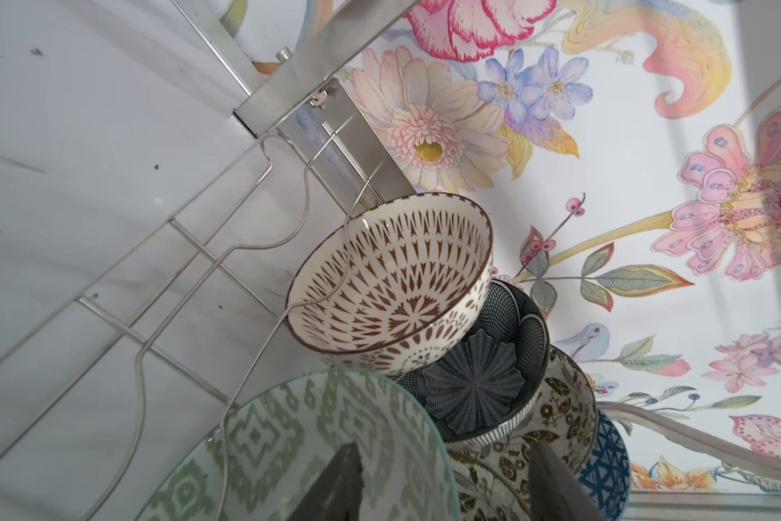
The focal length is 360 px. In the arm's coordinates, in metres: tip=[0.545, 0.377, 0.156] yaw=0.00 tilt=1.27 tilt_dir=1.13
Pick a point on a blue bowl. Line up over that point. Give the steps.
Blue bowl: at (608, 469)
Where the gripper would land: (189, 481)
Offset right in the image ≈ 0.249 m
Offset up in the image ≈ 0.011 m
Image right, in the arm's axes = (cos(yaw), sin(yaw)) = (cos(0.00), sin(0.00)) = (1.000, 0.000)
Image up, in the arm's axes = (-sin(yaw), cos(yaw)) = (0.000, 1.000)
Move = offset right * image right + offset up * image up = 0.249 * (1.000, 0.000) + 0.011 * (0.000, 1.000) = (0.249, 0.011) m
Target = tip + move = (0.545, 0.377) + (0.249, 0.011) = (0.794, 0.388) m
Distance to move = sqrt(0.249^2 + 0.011^2) = 0.249 m
Lined up before the move (within 0.02 m)? 0.249 >= 0.02, so no
